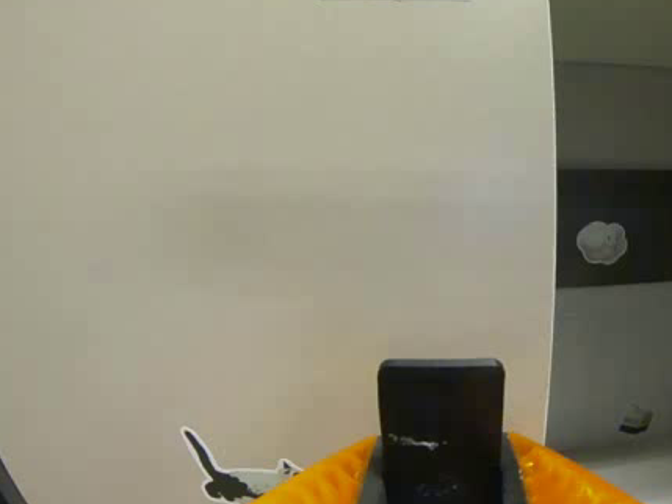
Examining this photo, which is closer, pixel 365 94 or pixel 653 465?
pixel 365 94

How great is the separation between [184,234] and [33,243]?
2.75 inches

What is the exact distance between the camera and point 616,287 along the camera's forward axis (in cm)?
41.6

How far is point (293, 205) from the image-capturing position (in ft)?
0.488

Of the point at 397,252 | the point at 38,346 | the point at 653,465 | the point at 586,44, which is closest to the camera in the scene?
the point at 397,252

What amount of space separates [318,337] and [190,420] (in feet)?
0.212

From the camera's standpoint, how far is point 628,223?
0.400 meters

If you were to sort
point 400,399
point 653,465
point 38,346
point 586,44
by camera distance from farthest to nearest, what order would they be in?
1. point 653,465
2. point 586,44
3. point 38,346
4. point 400,399

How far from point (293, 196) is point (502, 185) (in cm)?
6.1

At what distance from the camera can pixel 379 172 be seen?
143 millimetres

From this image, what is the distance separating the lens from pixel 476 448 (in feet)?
0.380

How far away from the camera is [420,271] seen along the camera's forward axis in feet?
0.475

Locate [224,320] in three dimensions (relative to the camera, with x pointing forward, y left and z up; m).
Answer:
(0.159, 0.036, -0.025)

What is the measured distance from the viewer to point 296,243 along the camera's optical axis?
150mm

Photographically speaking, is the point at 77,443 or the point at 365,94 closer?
the point at 365,94

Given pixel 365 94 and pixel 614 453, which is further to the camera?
pixel 614 453

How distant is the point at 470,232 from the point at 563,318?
345mm

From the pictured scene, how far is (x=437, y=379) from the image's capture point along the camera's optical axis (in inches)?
4.55

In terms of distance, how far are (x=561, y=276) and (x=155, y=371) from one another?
0.370 metres

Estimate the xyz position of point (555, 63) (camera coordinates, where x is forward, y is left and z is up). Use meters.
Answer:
(0.385, -0.191, 0.191)

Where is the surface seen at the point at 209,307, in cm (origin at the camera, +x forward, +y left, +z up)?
(15.9, 4.2, -2.1)

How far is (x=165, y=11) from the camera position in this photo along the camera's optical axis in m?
0.147

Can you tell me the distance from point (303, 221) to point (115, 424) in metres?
0.123
